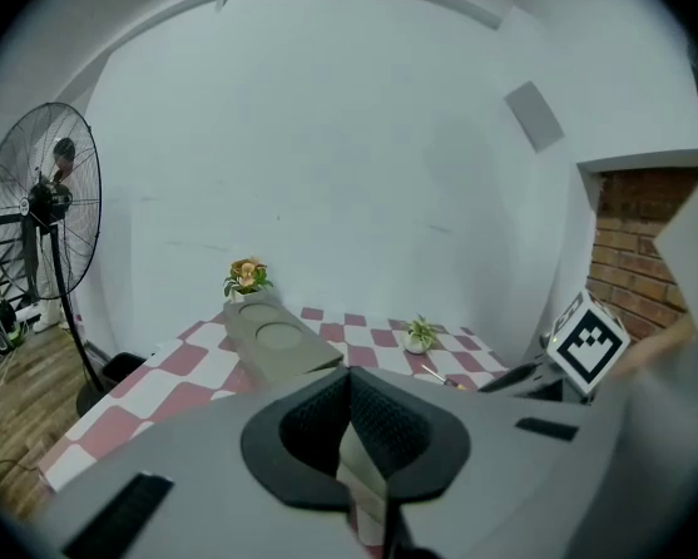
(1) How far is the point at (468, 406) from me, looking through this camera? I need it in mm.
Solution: About 61 millimetres from the camera.
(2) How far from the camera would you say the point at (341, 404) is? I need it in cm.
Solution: 9.4 centimetres, roughly.
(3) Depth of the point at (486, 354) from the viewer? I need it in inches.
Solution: The depth is 17.8 inches.
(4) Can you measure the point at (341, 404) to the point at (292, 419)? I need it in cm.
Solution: Approximately 3.9 centimetres.
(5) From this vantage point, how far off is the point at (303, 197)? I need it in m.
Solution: Maybe 0.495 metres.
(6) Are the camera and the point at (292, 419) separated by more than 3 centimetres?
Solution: Yes
